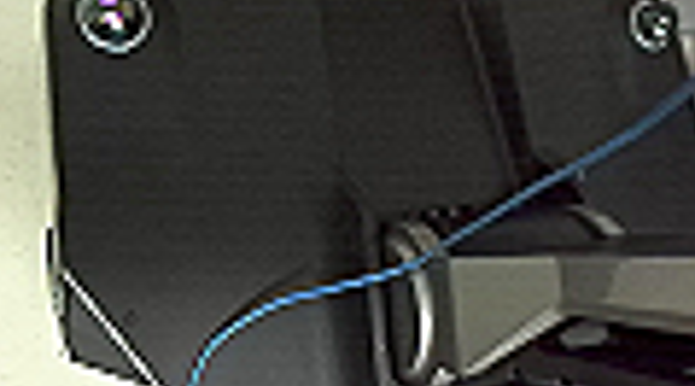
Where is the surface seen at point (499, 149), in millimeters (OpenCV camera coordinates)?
(148, -43, 540)

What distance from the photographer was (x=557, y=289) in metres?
0.288

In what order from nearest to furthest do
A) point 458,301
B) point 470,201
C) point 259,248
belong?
point 458,301, point 259,248, point 470,201

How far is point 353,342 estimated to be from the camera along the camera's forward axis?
1.308ft

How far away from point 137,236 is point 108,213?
2.8 cm

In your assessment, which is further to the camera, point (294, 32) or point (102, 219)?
point (294, 32)

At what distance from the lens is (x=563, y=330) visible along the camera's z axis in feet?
1.051

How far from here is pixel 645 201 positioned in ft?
1.829

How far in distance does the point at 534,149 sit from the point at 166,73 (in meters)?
0.339

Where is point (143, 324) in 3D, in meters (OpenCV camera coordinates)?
(-0.148, 0.096, 0.371)

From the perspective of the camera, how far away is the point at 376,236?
39.4cm

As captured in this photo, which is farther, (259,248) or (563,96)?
(563,96)

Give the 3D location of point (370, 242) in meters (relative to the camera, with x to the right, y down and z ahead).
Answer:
(0.016, 0.036, 0.388)

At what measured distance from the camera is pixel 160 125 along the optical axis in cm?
40.6

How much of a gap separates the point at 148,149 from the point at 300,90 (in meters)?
0.133

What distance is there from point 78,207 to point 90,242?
0.028m

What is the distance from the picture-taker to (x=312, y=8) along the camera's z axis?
1.531 feet

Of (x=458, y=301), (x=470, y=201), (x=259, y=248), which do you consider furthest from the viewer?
(x=470, y=201)

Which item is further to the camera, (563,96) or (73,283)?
(563,96)

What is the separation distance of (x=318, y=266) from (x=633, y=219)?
1.095ft

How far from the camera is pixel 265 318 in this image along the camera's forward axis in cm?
39.6

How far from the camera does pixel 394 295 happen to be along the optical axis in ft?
1.237

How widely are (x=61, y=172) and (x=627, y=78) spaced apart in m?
0.549
